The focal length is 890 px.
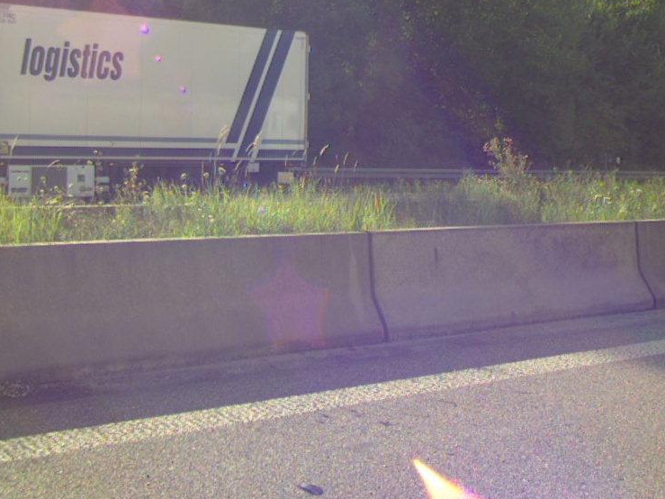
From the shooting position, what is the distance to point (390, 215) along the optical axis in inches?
342

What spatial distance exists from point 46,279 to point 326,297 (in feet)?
7.64

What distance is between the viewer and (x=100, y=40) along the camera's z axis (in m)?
17.4

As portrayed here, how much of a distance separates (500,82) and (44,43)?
82.9 ft

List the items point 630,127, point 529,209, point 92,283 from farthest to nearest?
point 630,127, point 529,209, point 92,283

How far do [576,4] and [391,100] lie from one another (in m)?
10.0

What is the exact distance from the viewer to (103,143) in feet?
58.1

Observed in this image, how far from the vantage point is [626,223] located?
9.56m

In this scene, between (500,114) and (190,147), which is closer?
(190,147)

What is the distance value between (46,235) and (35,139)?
44.0ft

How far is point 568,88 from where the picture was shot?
130 feet

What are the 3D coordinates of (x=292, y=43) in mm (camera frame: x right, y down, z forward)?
(-950, -4592, 20328)

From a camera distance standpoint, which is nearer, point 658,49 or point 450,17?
point 450,17

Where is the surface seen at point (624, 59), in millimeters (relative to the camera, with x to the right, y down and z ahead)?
(15207, -9674, 48102)

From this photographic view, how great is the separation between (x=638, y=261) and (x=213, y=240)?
506 cm

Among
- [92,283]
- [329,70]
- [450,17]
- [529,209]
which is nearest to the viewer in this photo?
[92,283]

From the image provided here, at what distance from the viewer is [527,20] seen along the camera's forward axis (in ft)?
124

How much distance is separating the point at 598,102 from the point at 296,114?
2835cm

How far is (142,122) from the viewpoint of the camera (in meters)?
18.2

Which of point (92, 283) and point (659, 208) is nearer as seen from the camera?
point (92, 283)

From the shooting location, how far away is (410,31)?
3687cm

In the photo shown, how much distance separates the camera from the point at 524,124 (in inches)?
1680

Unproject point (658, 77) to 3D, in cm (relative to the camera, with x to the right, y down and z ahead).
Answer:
(1629, -843, 4651)
